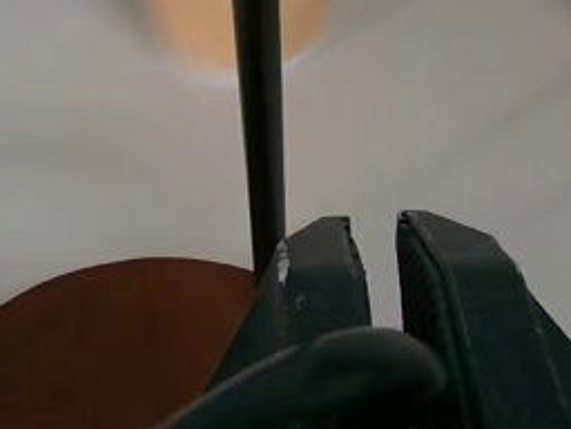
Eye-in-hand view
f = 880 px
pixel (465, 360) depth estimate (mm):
70
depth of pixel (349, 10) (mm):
290
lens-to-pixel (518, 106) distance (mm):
264
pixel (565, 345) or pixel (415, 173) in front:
pixel (565, 345)
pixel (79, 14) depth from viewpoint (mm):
294
